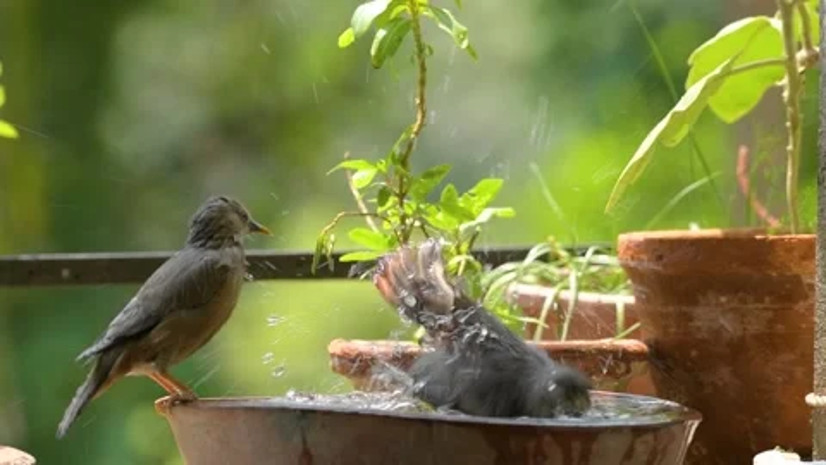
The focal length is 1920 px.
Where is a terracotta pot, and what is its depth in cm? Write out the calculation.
Location: (572, 353)
Edges: (331, 360), (644, 360)
Size in the image = 644 - 331 = 313 px
Actual size: about 23.1 cm
Depth = focal length * actual size / size in the image = 1920 * 23.1 / 313 = 141.7 cm
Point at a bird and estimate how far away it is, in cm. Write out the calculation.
Location: (172, 309)
Edges: (59, 438), (248, 212)
Size in the image = sqrt((248 - 59)^2 + (438 - 212)^2) = 295 px
Actual size: about 20.0 cm
Depth = focal length * actual size / size in the image = 1920 * 20.0 / 295 = 130.2 cm
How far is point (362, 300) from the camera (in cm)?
149.8
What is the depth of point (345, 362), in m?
1.348
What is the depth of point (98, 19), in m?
1.789
